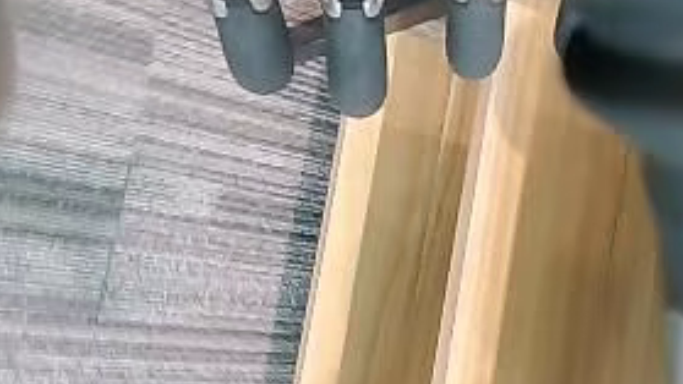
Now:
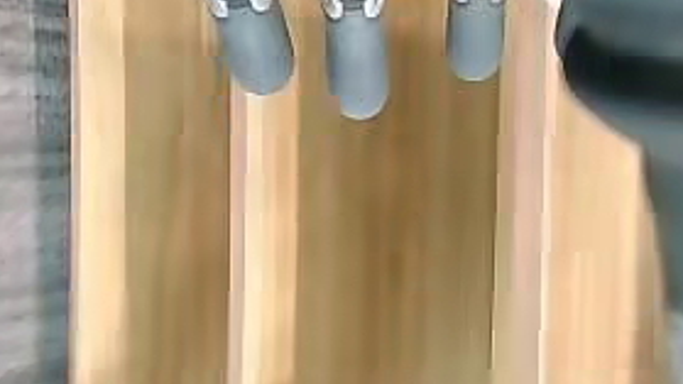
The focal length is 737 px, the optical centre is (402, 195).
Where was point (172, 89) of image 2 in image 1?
[413, 172]
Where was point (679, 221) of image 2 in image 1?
on the gripper
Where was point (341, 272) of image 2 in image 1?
[548, 343]
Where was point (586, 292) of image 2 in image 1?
out of view
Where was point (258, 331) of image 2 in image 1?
out of view
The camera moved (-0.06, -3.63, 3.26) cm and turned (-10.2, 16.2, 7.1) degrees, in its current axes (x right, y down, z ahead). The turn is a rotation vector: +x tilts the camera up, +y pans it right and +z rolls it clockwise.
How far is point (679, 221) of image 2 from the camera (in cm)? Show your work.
Same point in image 1: it moves with the camera, so can't triangulate
Depth ~ 6.3 cm
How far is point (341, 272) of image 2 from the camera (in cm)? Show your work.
Same point in image 1: (548, 343)
Lens distortion: small
Corrected for the turn = (548, 343) rotated by (10.2, -16.2, -7.1) degrees = (345, 202)
Parallax in y = 202 - 272 = -70 px
Pixels from centre = 202 - 195 = 7 px
Depth = (focal length * move down - pixels from centre * move ahead) / parallax = (737 * (-3.63) - 7 * 3.26) / (-70) = (-2675.31 - 22.82) / (-70) = -2698.13 / (-70) = 38.5 cm
